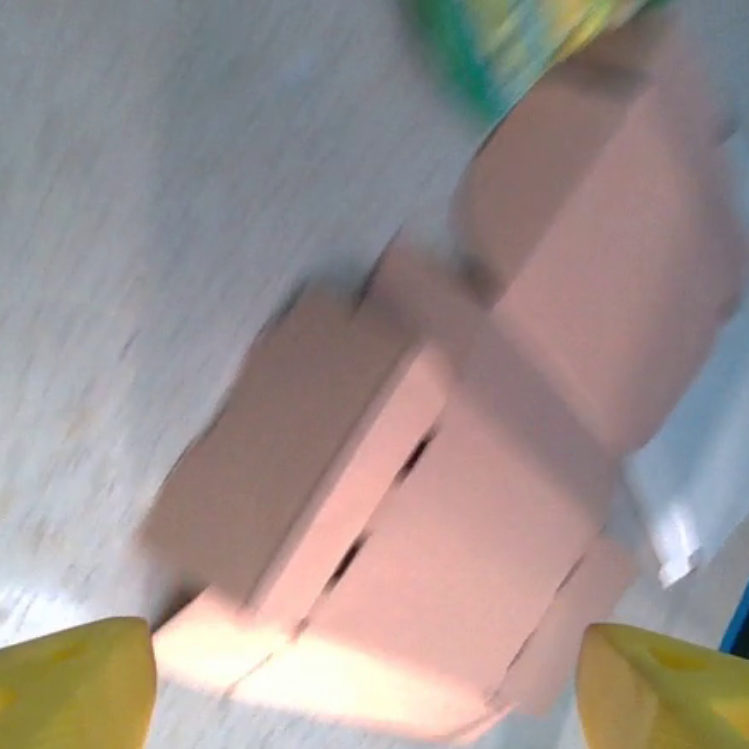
Question: How far must you still advance to be level with the box at (339, 394)? Tell me briefly.
Answer: About 123 mm, forward only.

Question: Sideways distance, fingertips to the box at (339, 394)? Tell me briefly.
Answer: From here, 9 mm left.

